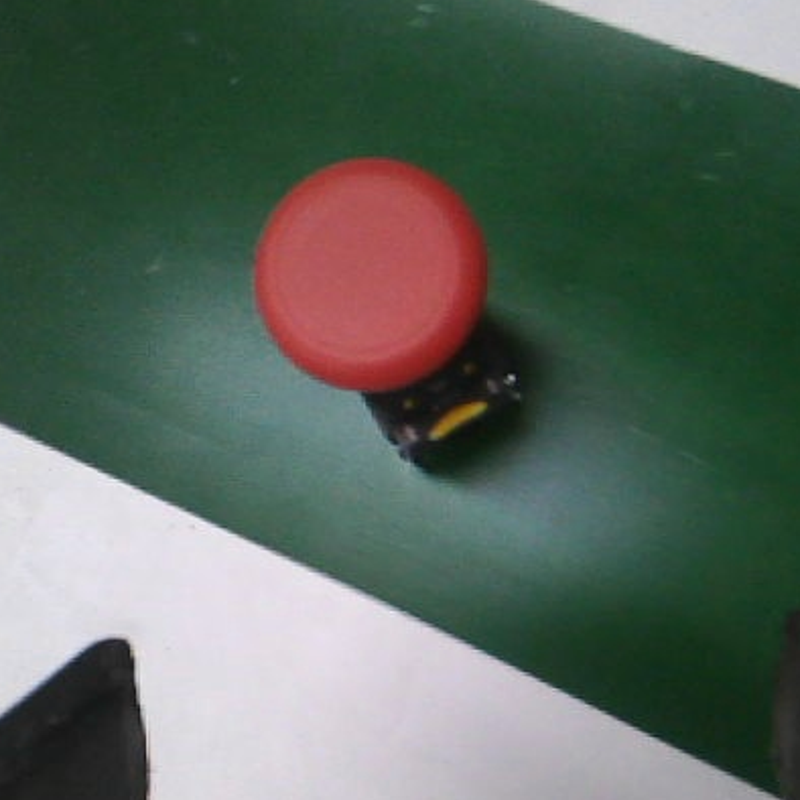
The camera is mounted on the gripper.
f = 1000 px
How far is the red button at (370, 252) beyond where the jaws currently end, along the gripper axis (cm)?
6.6 cm
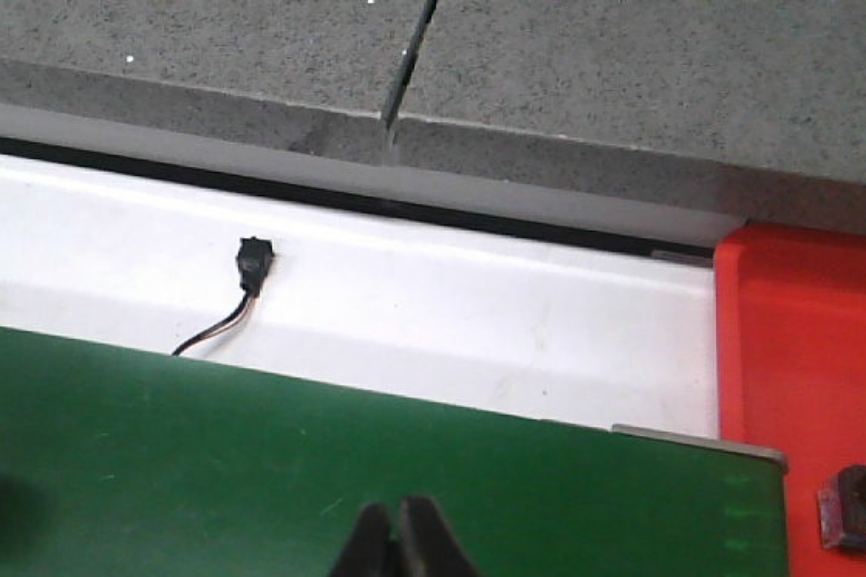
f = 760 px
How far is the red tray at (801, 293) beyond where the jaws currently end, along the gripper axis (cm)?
36.5 cm
